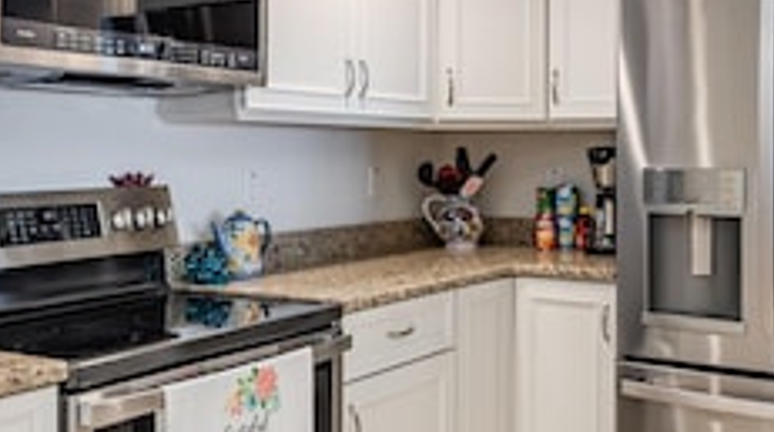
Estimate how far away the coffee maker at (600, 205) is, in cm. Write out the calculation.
Opposite edges: (601, 144), (601, 253)
Physical size ≈ 37.9 cm
Size in the image = 253 - 144 = 109 px
Focal length ≈ 1020 px
Distance from the camera = focal length * physical size / size in the image = 1020 * 37.9 / 109 = 354.7 cm
